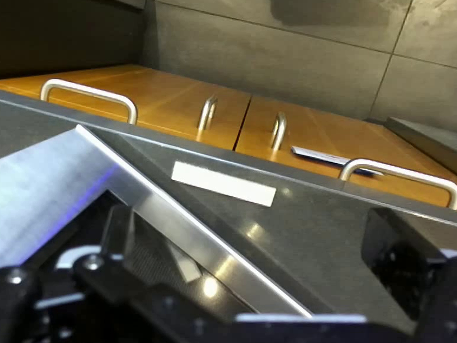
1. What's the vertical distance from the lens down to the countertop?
31.4 cm
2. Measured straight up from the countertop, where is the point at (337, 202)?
0.0 cm
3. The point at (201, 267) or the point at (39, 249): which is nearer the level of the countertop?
the point at (201, 267)
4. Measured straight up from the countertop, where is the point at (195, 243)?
2.8 cm
